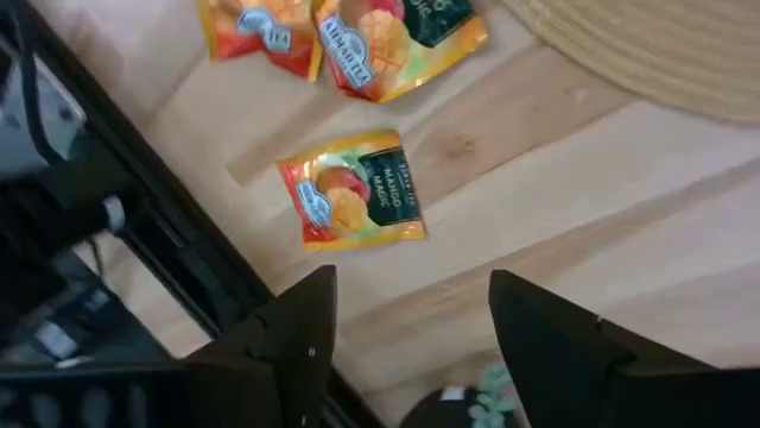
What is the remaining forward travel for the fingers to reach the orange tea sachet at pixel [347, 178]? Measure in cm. About 12.4 cm along the axis.
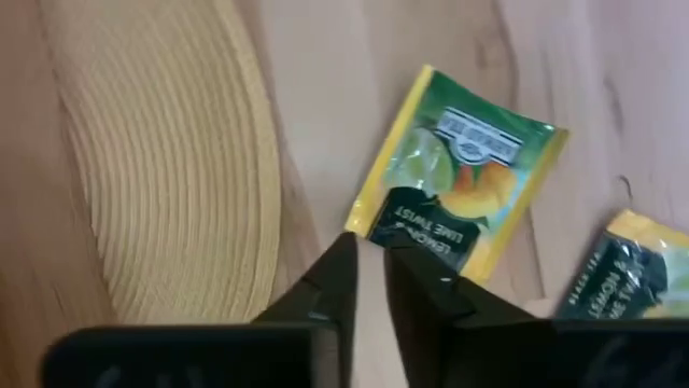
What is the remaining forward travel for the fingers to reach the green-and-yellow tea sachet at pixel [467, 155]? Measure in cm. About 4.4 cm along the axis.
